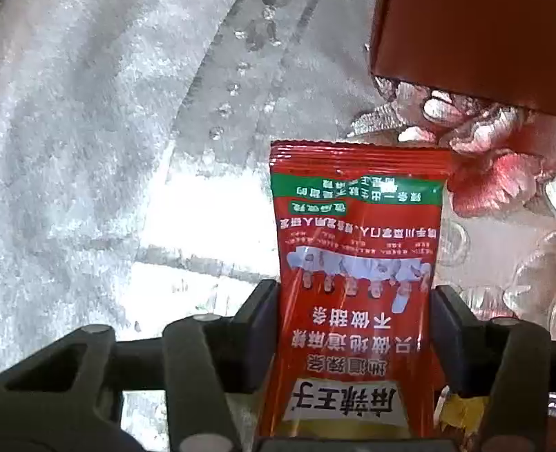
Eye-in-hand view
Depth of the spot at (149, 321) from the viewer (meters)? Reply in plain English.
From the viewpoint of this photo, the spot at (149, 321) is 0.172 m away.
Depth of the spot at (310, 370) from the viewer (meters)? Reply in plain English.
From the viewpoint of this photo, the spot at (310, 370) is 0.141 m away.
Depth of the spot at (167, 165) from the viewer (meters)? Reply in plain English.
From the viewpoint of this photo, the spot at (167, 165) is 0.187 m away.
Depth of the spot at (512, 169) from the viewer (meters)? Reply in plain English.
From the viewpoint of this photo, the spot at (512, 169) is 0.180 m away.
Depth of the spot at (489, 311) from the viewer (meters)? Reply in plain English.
From the viewpoint of this photo, the spot at (489, 311) is 0.166 m away.
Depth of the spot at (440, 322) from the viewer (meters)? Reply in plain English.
From the viewpoint of this photo, the spot at (440, 322) is 0.126 m away.
